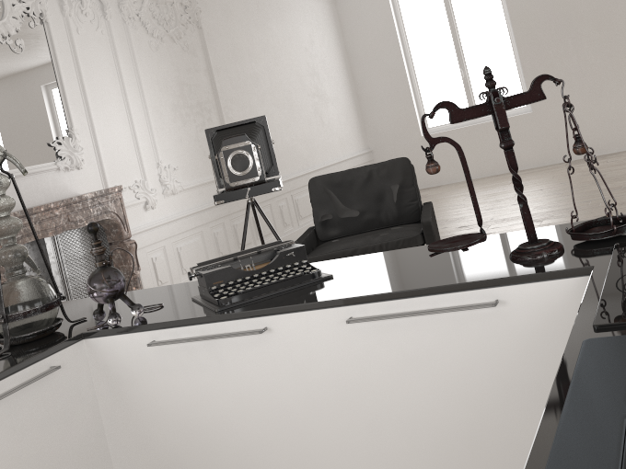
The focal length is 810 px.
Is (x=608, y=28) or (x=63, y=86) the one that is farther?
(x=608, y=28)

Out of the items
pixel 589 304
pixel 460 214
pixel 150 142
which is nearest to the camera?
pixel 589 304

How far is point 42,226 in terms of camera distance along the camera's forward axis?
5.76 meters

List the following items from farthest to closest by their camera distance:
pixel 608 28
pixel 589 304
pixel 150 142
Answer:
1. pixel 608 28
2. pixel 150 142
3. pixel 589 304

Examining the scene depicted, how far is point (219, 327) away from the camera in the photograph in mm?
2243

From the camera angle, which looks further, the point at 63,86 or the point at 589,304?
the point at 63,86

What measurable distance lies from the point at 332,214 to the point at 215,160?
3.52 ft

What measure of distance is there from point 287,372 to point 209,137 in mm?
4474

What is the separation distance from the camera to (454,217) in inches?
364

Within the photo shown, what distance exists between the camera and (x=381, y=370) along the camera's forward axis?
6.81ft

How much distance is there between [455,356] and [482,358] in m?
0.06

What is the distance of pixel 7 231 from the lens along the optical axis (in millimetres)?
2462

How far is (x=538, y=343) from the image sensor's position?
6.26 feet

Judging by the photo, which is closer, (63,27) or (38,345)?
(38,345)

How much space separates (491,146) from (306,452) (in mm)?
10905

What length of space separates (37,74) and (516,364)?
5622mm

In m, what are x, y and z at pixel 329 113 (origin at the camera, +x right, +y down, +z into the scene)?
(0.24, -1.80, 12.05)

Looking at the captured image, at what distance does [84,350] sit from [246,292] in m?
0.54

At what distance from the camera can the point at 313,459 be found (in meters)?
2.21

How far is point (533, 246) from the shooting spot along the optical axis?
6.70 feet

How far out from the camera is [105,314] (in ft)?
8.41

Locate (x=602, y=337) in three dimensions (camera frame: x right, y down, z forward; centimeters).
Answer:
(46, 16, 135)

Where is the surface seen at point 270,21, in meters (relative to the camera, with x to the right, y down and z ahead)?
(-0.57, -2.87, 10.73)
